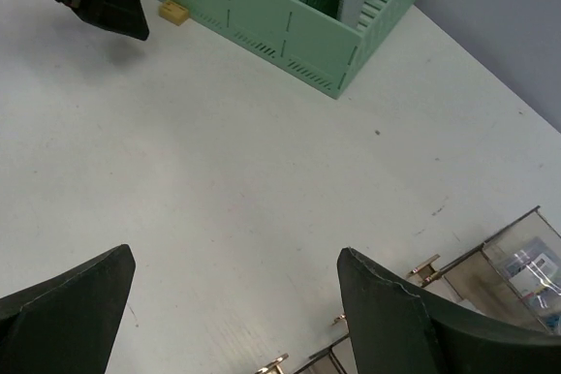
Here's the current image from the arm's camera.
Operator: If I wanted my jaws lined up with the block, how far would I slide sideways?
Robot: Left by 9.3 cm
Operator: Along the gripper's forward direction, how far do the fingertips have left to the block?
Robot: 41.6 cm
